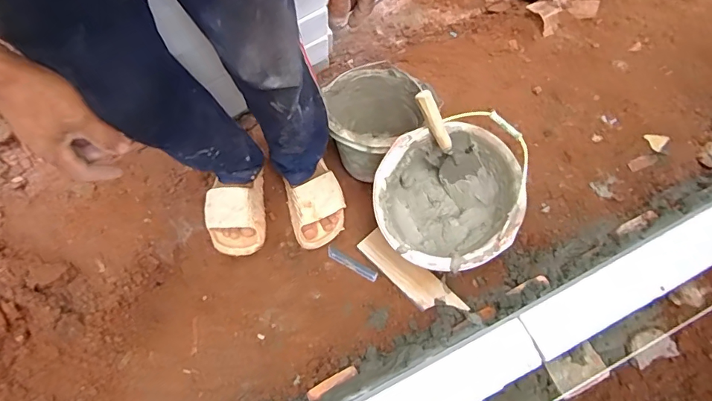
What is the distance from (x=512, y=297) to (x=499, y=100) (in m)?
0.524

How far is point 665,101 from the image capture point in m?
1.103

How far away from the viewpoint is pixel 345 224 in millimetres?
1034

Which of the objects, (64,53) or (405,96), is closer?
(64,53)

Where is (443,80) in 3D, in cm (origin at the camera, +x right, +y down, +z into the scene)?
(23.3, -31.8, 117.8)

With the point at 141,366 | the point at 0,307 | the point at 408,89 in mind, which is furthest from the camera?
the point at 408,89

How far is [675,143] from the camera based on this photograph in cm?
108.6

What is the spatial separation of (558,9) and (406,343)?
1.019 m

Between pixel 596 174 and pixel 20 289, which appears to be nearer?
pixel 20 289

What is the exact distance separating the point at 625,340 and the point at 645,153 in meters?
0.468

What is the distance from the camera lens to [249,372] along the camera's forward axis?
3.082 ft

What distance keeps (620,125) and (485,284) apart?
531 mm

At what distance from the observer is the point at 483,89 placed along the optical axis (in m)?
1.163

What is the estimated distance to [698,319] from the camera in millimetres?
898

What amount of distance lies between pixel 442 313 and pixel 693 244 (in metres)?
0.457

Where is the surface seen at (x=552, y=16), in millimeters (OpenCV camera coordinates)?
(554, -520, 1250)

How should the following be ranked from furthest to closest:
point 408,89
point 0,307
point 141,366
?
point 408,89
point 141,366
point 0,307

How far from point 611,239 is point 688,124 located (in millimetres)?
418

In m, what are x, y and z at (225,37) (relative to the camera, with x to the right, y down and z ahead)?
(-0.165, -0.206, 0.560)

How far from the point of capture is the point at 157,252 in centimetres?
93.7

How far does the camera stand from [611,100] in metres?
1.114

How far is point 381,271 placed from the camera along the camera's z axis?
0.973 meters
